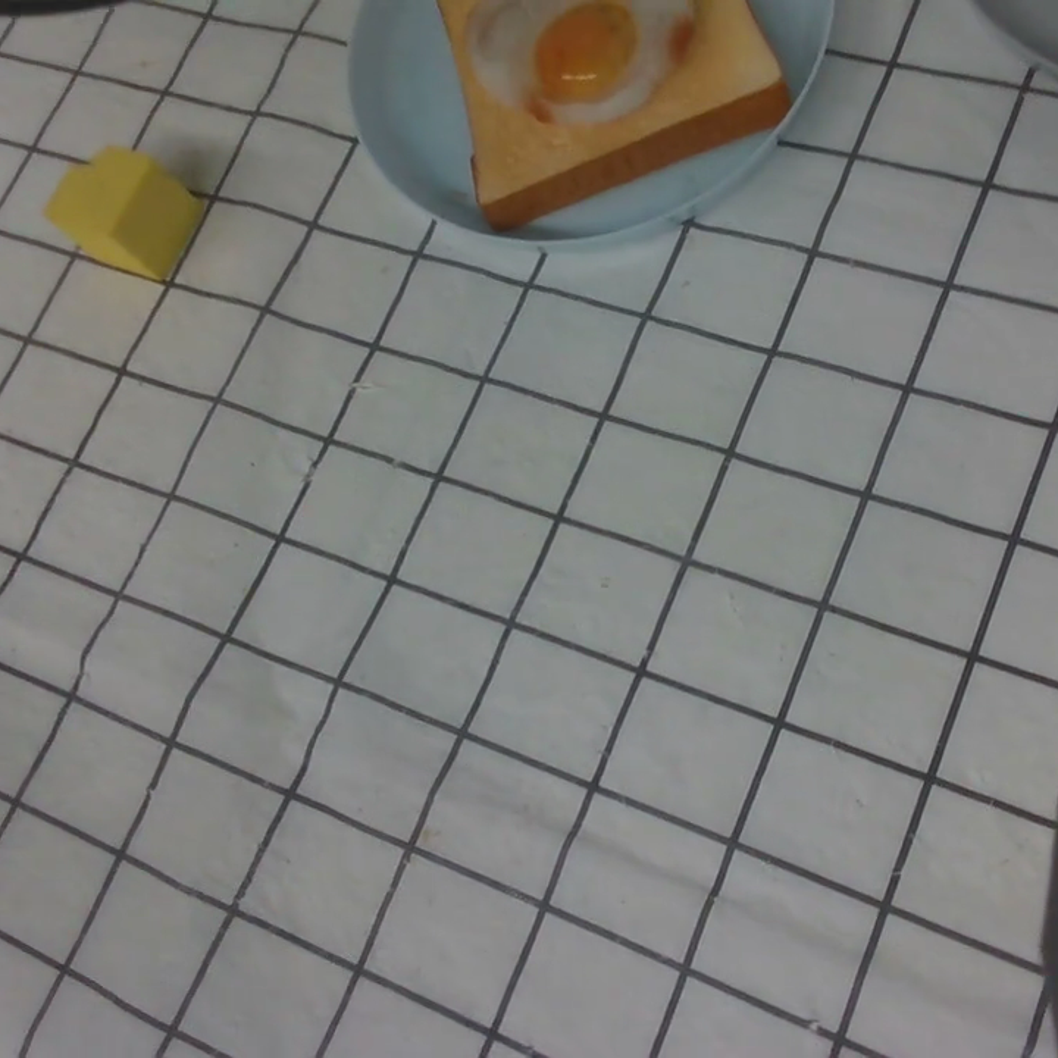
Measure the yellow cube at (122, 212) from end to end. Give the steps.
Actual span ≈ 4.8 cm
Endpoints: (96, 260), (152, 159)
Span in pixels = √((152 − 96)² + (260 − 159)²) = 115 px
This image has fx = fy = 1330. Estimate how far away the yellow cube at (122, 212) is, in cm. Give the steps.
Depth = focal length × actual span ÷ span in pixels = 1330 × 4.8 ÷ 115 = 55.5 cm
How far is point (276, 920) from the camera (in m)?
0.442
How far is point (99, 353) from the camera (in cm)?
54.9
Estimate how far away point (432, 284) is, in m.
0.518
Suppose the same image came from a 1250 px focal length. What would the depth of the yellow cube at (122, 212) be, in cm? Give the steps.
Depth = focal length × actual span ÷ span in pixels = 1250 × 4.8 ÷ 115 = 52.2 cm
